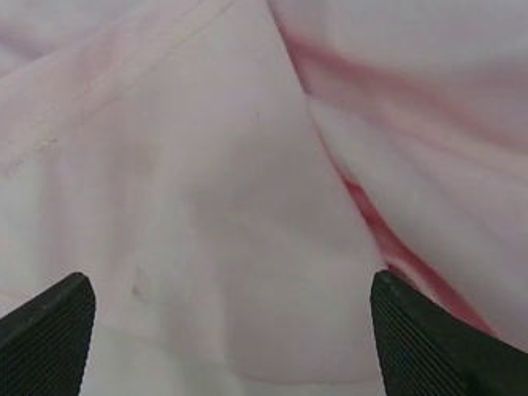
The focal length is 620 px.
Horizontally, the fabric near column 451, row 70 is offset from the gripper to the right.
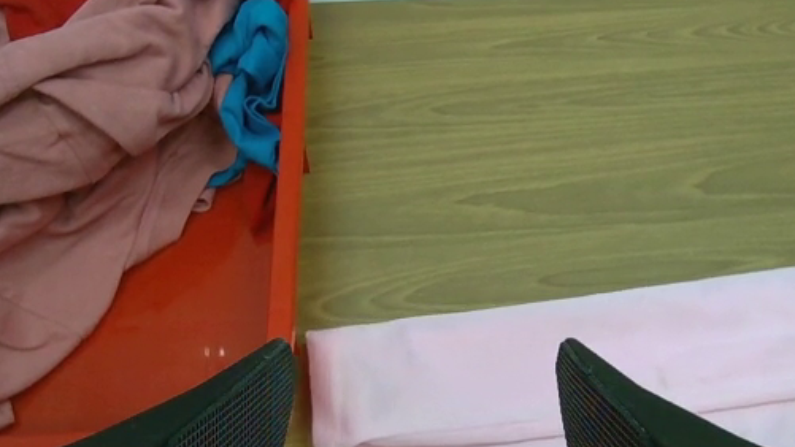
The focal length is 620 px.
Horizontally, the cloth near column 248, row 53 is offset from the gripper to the left.
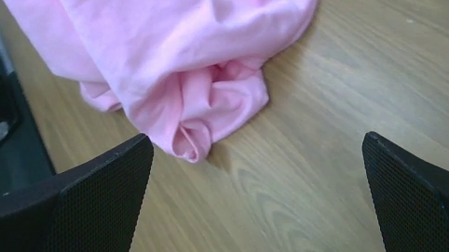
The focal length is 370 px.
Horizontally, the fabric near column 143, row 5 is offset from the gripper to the left.
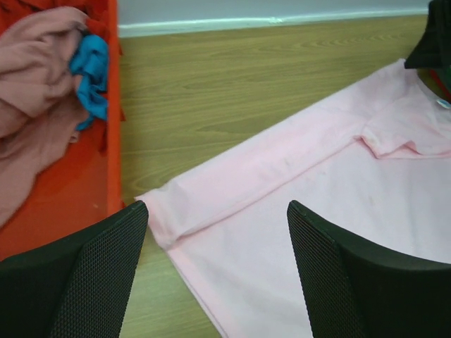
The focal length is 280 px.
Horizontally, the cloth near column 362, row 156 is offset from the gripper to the right.
